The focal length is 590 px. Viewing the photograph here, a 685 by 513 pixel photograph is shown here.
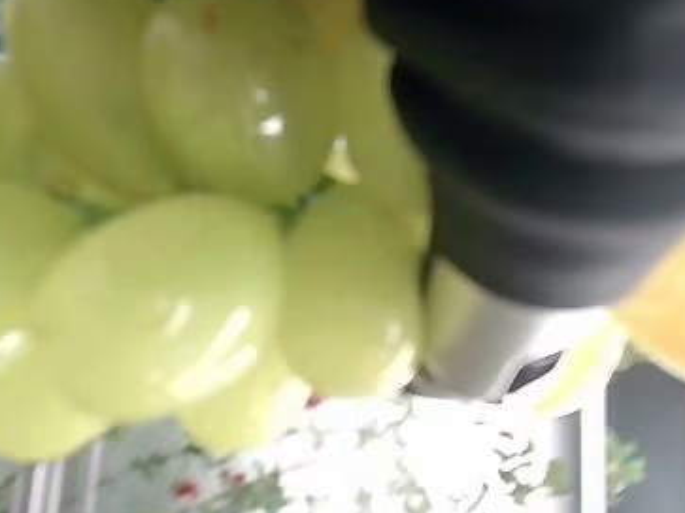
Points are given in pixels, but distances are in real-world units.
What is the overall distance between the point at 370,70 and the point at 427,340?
4.0cm

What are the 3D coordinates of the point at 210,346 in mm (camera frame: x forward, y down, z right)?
(71, 11, -16)

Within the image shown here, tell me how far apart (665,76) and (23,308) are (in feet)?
0.234

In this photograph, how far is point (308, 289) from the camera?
8.3cm

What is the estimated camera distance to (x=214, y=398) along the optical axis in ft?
0.299

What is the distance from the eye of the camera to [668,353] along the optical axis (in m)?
0.130

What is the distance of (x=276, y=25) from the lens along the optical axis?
3.18 inches

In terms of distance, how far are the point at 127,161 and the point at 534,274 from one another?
0.189 feet

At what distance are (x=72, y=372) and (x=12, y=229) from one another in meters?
0.020

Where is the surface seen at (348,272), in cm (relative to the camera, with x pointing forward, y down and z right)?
(8.4, 0.2, 0.1)

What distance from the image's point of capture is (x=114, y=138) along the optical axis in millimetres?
83

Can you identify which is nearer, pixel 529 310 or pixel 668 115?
pixel 668 115

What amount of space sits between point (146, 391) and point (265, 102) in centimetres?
4.0

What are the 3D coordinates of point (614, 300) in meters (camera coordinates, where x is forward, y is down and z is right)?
(0.081, 0.006, 0.035)

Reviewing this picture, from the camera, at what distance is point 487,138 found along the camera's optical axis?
0.220ft

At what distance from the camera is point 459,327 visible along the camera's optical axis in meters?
0.086

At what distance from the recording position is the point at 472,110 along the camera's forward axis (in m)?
0.068

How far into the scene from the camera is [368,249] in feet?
0.283

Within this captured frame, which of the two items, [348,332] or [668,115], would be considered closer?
[668,115]

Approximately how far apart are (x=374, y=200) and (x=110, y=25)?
45 millimetres
